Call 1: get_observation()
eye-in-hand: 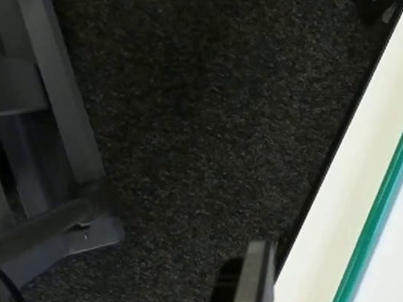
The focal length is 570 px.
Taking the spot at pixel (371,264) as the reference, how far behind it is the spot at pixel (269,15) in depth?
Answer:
It's 0.710 m deeper.
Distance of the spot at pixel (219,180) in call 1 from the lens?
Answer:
I'd estimate 1.072 m.
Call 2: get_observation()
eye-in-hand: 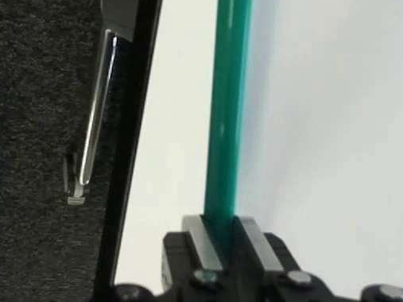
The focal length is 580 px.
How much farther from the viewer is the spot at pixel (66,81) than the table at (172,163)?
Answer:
Around 0.708 m, I think.
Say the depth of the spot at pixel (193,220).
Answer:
Approximately 0.165 m.
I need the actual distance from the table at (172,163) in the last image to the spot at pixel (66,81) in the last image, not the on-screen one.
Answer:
roughly 0.746 m
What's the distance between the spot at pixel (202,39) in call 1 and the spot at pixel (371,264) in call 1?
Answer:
The distance is about 0.782 m.
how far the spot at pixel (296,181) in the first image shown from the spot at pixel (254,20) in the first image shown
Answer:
Estimated: 0.300 m.
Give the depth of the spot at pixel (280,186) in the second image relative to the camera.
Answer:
Somewhere near 0.219 m.
